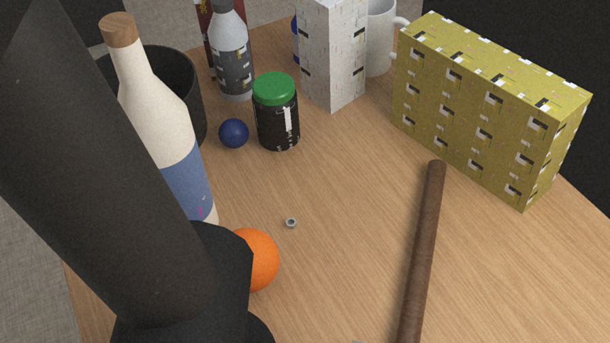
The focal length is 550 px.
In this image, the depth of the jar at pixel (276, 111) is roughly 71.4 cm.
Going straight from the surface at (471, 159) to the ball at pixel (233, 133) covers 31.5 cm.
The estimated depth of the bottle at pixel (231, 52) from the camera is 78.0 cm.
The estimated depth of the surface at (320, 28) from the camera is 72.2 cm.
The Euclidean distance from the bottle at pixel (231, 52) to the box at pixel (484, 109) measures 35.4 cm.
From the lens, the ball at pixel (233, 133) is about 75.6 cm away.
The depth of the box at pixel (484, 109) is 64.1 cm.
